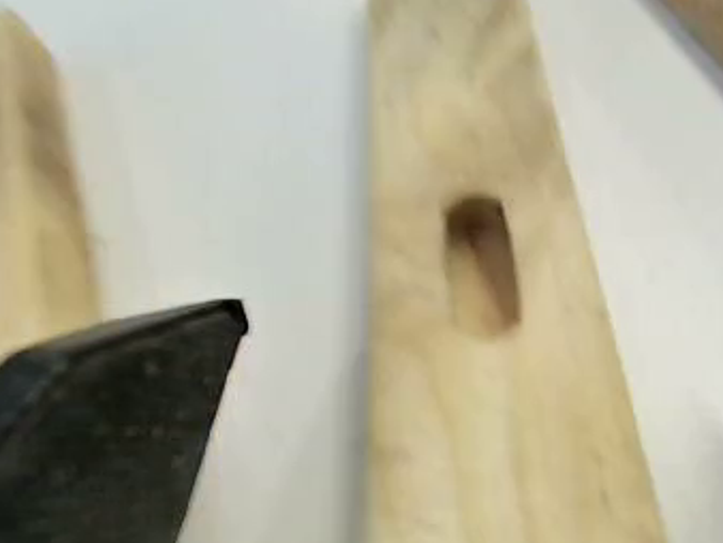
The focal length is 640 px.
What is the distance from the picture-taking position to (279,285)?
5.76 inches

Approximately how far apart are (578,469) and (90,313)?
0.335ft

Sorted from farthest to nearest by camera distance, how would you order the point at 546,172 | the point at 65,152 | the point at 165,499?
the point at 65,152, the point at 546,172, the point at 165,499

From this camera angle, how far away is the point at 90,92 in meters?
0.19

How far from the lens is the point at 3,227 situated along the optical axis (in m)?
0.14

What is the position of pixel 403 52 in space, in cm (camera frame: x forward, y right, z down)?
(15.1, 1.0, -5.1)

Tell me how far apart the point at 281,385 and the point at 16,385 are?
6.6 cm

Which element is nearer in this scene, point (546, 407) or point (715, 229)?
point (546, 407)

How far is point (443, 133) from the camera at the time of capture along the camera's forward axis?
133 mm

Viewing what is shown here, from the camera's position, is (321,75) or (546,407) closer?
(546,407)

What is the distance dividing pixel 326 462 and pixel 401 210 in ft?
0.16

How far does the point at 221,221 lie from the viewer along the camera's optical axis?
6.29 inches

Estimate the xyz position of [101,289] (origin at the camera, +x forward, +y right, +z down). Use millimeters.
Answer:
(154, -55, 4)

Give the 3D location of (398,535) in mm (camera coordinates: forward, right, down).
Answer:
(90, 5, 37)

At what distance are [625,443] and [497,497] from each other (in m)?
0.02

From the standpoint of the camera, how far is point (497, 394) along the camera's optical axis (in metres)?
0.10

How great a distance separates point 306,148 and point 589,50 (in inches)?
3.38

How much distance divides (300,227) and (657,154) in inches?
3.52

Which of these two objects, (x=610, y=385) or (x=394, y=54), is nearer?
(x=610, y=385)

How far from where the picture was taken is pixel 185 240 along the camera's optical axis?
0.16 m

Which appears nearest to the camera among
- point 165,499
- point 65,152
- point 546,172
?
point 165,499

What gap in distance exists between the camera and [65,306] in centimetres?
13.4

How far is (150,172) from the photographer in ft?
0.56
